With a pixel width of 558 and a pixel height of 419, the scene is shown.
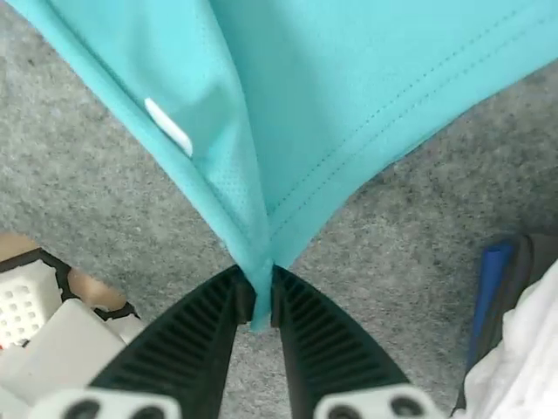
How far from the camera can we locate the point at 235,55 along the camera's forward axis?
0.132 m

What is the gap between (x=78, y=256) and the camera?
7.73 inches

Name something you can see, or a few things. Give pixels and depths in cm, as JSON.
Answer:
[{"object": "small white label", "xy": [168, 126], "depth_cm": 12.8}]

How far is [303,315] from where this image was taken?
0.107 m

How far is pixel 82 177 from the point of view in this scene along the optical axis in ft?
0.577

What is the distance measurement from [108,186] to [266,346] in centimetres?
11.6

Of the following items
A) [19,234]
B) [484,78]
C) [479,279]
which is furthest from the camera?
[19,234]

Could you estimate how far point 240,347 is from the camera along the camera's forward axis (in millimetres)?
218

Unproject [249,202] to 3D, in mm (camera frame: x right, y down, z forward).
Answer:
(-13, -3, 133)

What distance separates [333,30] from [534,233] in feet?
0.377

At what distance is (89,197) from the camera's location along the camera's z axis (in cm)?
18.0

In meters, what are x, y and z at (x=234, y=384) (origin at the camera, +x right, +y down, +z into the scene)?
(-0.031, 0.102, 0.231)

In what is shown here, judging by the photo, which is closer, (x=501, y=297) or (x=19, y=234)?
(x=501, y=297)

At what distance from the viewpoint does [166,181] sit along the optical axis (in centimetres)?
17.1

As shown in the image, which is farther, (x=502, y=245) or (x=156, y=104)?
(x=502, y=245)

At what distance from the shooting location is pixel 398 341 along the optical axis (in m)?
0.201

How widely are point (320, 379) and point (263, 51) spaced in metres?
0.101

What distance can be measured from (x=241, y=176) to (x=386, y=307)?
0.106m
